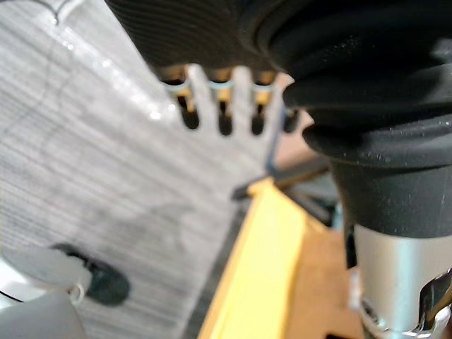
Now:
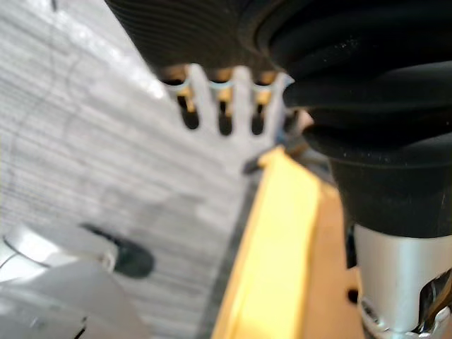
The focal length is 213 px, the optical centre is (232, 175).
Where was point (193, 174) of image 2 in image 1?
[181, 198]
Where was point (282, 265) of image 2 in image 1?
[263, 302]
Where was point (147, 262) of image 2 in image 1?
[123, 289]
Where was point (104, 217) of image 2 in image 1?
[83, 238]
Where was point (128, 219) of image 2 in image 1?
[108, 240]
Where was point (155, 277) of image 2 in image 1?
[129, 305]
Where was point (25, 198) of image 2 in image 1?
[4, 211]
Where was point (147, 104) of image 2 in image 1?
[143, 125]
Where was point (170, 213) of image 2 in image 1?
[153, 237]
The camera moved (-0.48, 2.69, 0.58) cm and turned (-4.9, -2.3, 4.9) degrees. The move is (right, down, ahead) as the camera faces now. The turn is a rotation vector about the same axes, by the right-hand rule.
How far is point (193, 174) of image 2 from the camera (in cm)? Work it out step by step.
Match in image 1: (181, 198)
Lens distortion: small
Corrected for the turn = (181, 198) rotated by (4.9, 2.3, -4.9) degrees = (192, 183)
Shift in y = 183 - 174 = 9 px, too small to triangulate
Depth ≈ 64.0 cm
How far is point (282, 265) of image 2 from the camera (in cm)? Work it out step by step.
Match in image 1: (263, 302)
Lens distortion: small
Corrected for the turn = (263, 302) rotated by (4.9, 2.3, -4.9) degrees = (280, 276)
Shift in y = 276 - 265 = 11 px
Pixels from centre = 276 - 175 = 101 px
Depth = (focal length × move down - pixels from centre × move ahead) / shift = (213 × 2.69 - 101 × 0.58) / 11 = (572.97 - 58.58) / 11 = 514.39 / 11 = 46.8 cm
